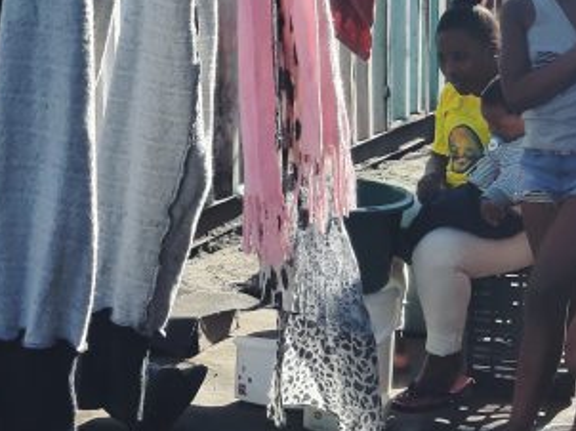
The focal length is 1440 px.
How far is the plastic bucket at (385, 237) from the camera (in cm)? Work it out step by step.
Edge pixels: (388, 183), (363, 293)
Physical size ≈ 38.5 cm
Size in the image = √((388 − 363)² + (293 − 183)²) = 113 px
Distance = focal length × physical size / size in the image = 1440 × 38.5 / 113 = 490.6 cm
